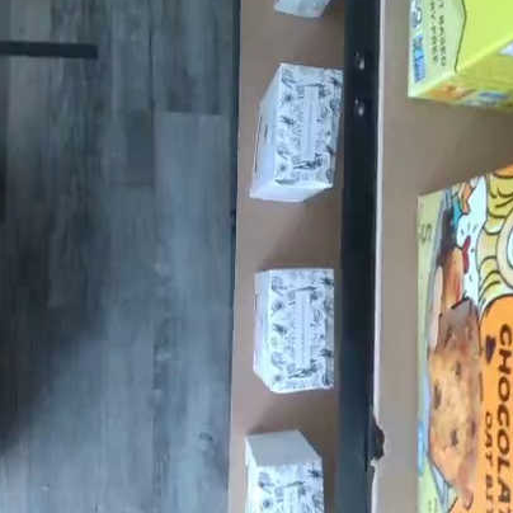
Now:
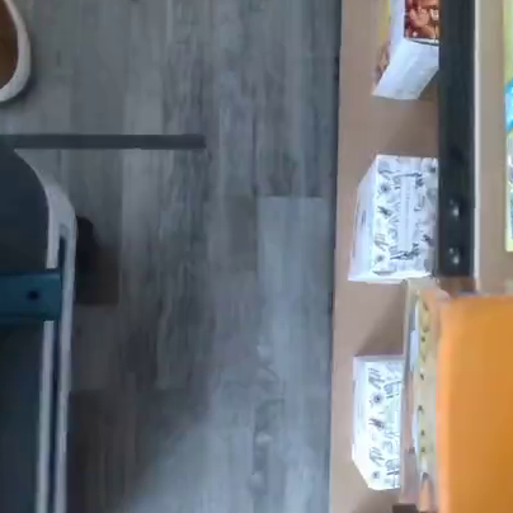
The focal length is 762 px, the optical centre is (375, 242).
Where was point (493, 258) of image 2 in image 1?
[395, 106]
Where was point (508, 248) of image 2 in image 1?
[410, 93]
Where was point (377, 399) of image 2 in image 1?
[279, 306]
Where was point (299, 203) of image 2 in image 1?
[198, 120]
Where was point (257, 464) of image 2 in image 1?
[156, 380]
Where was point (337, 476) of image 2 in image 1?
[237, 390]
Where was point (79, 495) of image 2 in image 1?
out of view
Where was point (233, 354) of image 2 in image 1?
[130, 272]
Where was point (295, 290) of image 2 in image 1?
[195, 208]
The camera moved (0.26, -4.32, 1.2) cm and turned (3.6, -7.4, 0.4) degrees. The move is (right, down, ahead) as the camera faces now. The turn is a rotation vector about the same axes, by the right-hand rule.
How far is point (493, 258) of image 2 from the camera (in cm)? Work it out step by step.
Same point in image 1: (395, 106)
Lens distortion: small
Without the rotation = (395, 106) rotated by (-3.6, 7.4, -0.4) degrees = (493, 153)
Shift in y = 153 - 258 = -105 px
Pixels from centre = 153 - 242 = -89 px
Depth = (focal length * move down - pixels from centre * move ahead) / shift = (762 * (-4.32) - (-89) * 1.2) / (-105) = (-3291.84 - (-106.8)) / (-105) = -3185.04 / (-105) = 30.3 cm
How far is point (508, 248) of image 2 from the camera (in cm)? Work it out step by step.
Same point in image 1: (410, 93)
Lens distortion: small
Without the rotation = (410, 93) rotated by (-3.6, 7.4, -0.4) degrees = (508, 140)
Shift in y = 140 - 248 = -108 px
Pixels from centre = 140 - 242 = -102 px
Depth = (focal length * move down - pixels from centre * move ahead) / shift = (762 * (-4.32) - (-102) * 1.2) / (-108) = (-3291.84 - (-122.4)) / (-108) = -3169.44 / (-108) = 29.3 cm
